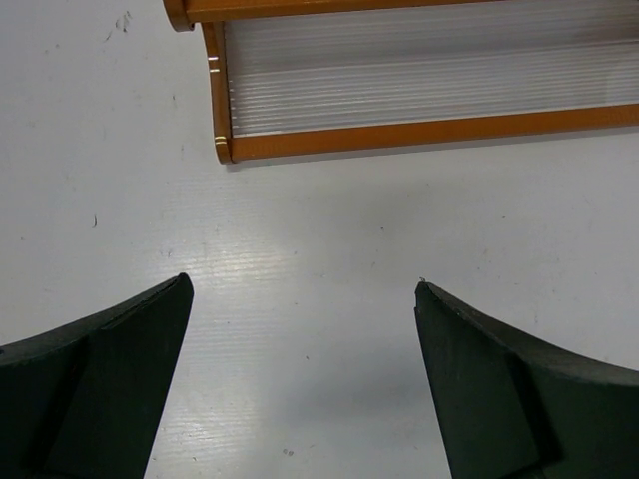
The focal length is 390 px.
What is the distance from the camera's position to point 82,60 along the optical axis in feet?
1.32

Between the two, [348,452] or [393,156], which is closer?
[348,452]

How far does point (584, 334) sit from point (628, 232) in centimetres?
11.6

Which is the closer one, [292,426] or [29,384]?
[29,384]

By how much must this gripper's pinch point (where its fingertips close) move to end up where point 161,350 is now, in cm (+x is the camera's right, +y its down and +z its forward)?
(-4.3, 1.7, -2.7)

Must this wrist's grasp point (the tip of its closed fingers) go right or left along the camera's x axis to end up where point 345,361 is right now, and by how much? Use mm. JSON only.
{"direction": "right", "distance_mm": 32}

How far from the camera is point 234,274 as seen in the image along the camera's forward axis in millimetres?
371

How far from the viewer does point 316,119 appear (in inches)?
15.73

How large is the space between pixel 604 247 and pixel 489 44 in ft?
0.80

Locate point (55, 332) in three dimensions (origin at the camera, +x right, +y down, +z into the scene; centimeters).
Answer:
(-6.3, 2.2, 9.2)

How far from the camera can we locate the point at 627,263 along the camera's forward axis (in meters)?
0.39

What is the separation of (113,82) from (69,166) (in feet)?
0.32

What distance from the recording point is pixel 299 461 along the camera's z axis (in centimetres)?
34.6

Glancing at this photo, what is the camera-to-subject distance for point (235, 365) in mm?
358

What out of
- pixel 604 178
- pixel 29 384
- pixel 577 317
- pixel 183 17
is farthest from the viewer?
pixel 604 178

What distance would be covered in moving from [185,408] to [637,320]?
0.44m

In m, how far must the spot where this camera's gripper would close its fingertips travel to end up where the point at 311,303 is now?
0.22

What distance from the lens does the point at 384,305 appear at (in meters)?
0.37

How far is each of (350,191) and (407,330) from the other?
145 mm

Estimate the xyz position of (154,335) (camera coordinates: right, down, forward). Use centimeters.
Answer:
(-4.9, 2.8, 11.7)

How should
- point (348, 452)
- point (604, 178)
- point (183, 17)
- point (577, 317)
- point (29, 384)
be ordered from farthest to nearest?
point (604, 178) → point (577, 317) → point (348, 452) → point (183, 17) → point (29, 384)

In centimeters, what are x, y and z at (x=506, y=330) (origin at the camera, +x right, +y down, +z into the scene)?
(4.6, 2.2, 9.5)

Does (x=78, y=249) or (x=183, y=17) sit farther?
(x=78, y=249)

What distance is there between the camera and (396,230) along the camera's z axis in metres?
0.38

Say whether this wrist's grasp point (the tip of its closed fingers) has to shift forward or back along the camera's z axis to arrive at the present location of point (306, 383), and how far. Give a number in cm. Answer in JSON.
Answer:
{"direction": "forward", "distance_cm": 20.8}

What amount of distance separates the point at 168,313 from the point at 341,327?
0.837ft

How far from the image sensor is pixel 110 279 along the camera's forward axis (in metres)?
0.37
